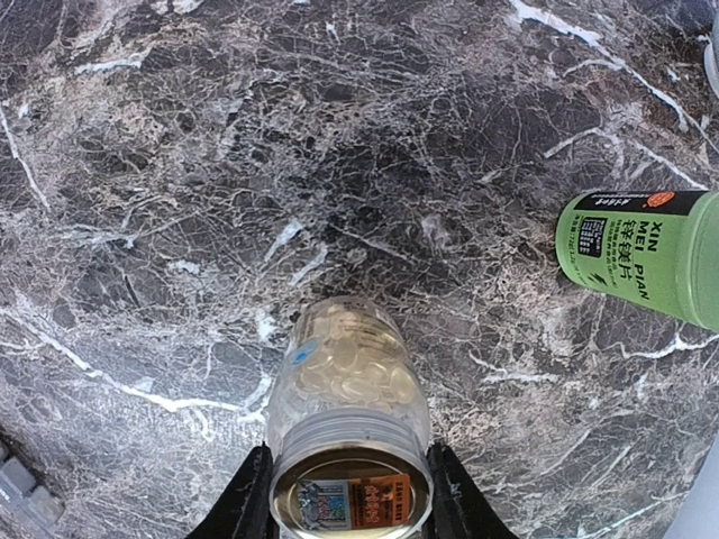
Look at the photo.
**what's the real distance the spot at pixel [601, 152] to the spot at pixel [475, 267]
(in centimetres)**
9.9 centimetres

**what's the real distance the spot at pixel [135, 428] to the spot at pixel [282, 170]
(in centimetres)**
16.0 centimetres

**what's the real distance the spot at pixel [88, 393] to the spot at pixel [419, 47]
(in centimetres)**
25.0 centimetres

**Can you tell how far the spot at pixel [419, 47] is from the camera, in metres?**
0.157 metres

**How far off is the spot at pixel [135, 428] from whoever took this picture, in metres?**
0.179 metres

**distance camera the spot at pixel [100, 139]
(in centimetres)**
15.5 centimetres

